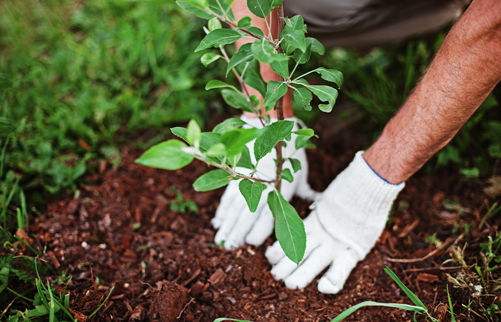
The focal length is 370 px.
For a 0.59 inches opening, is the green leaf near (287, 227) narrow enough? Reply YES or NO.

NO

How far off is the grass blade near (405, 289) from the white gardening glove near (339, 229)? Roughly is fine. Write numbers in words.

Five inches

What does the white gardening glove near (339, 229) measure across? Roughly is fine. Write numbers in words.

Four inches

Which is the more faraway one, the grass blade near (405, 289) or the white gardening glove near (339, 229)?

The white gardening glove

